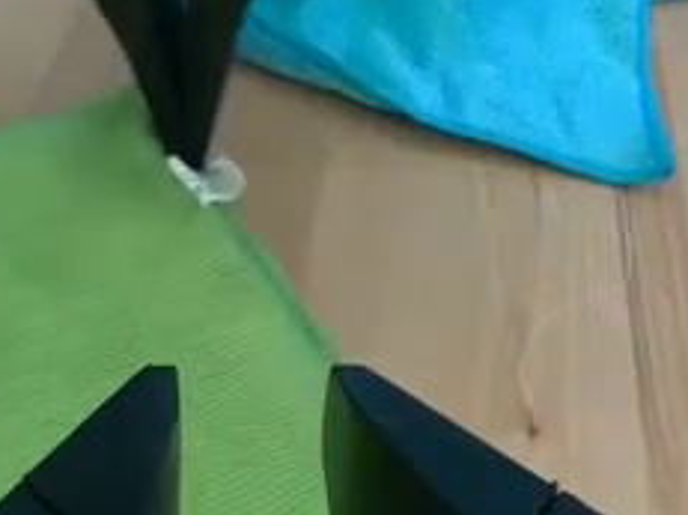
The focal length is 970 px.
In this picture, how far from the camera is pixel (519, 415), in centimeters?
approximately 26.5 cm

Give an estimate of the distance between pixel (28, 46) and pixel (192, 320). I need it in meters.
approximately 0.128 m

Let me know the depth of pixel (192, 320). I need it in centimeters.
approximately 25.6 cm

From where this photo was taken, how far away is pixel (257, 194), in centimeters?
approximately 29.7 cm

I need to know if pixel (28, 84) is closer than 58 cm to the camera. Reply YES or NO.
YES

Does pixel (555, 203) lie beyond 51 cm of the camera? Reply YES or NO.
NO

